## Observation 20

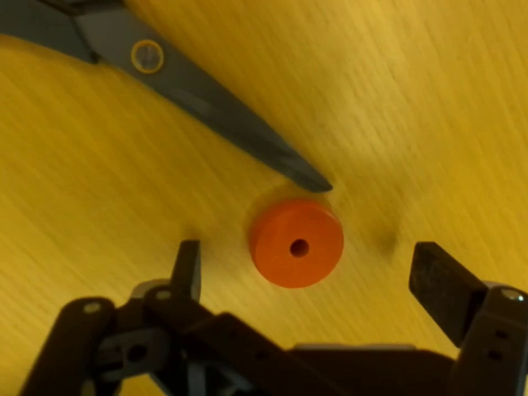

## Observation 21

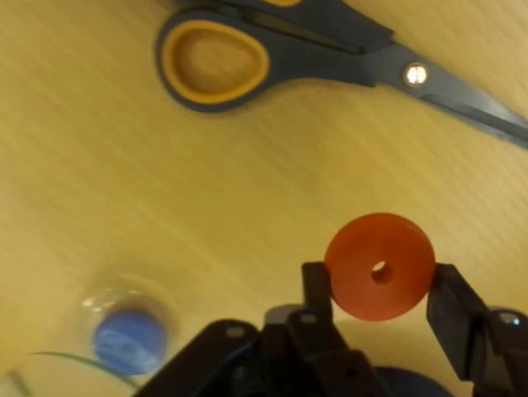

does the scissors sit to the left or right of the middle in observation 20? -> Left.
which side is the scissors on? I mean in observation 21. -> Right.
